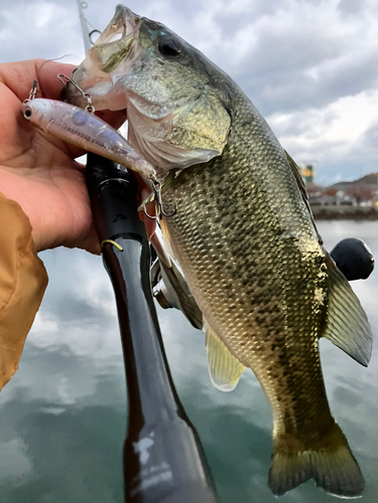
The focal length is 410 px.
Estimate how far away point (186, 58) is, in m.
0.184
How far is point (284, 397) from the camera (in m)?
0.182
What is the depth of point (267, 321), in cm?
17.7
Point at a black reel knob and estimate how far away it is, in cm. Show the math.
Pixel: (353, 259)
Endpoints: (340, 241), (368, 277)
Span in pixels = √((368 - 340)² + (277 - 241)²) = 46 px
Actual span ≈ 2.5 cm
Depth = focal length · actual span / span in pixels = 410 · 2.5 / 46 = 22.3 cm
